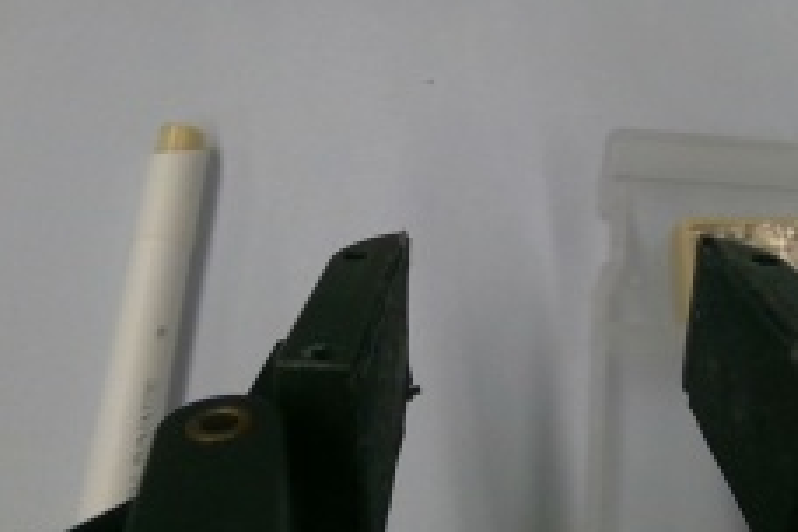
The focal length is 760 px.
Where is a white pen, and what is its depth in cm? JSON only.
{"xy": [145, 351], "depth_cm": 15.6}
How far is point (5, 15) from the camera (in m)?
0.199
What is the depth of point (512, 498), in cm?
15.4
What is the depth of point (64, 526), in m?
0.155
